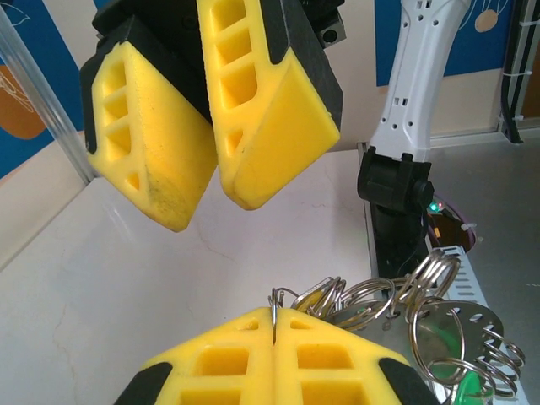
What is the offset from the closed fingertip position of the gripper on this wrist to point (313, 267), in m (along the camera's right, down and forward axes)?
(0.062, 0.062, 0.400)

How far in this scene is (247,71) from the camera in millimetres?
85

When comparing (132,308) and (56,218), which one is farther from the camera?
(56,218)

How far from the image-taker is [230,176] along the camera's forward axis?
0.082 metres

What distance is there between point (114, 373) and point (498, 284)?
1.636 feet

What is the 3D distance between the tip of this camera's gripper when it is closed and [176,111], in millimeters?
80

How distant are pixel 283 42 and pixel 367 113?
68.3 cm

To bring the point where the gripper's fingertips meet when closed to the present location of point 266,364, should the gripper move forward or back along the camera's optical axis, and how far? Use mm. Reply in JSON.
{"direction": "back", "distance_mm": 30}

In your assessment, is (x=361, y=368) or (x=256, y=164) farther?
(x=256, y=164)

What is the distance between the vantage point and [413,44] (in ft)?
1.228

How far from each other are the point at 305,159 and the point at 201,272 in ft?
1.556

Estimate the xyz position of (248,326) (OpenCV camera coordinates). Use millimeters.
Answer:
(-5, 30, 81)

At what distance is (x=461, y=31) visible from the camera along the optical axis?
0.587m

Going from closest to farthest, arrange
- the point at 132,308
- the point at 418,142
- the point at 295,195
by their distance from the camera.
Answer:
the point at 418,142 < the point at 132,308 < the point at 295,195

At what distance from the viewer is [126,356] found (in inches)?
17.28

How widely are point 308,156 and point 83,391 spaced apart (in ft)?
1.552

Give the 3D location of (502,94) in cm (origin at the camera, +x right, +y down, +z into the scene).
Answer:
(44.1, -20.5, 62.4)

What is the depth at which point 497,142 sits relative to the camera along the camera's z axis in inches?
25.53

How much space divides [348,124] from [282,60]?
691 millimetres

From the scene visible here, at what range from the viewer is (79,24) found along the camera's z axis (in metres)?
0.693

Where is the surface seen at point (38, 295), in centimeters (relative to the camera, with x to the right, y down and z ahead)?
(-40.3, 16.3, 57.0)

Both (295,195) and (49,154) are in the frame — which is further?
(49,154)

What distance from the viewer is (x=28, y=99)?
77.5 centimetres

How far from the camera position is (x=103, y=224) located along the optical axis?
710mm

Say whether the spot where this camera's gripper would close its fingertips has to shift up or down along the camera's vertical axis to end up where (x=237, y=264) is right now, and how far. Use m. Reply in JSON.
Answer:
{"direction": "down", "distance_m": 0.065}

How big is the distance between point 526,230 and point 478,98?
1.030ft

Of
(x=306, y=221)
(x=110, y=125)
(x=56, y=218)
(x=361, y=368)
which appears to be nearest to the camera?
(x=361, y=368)
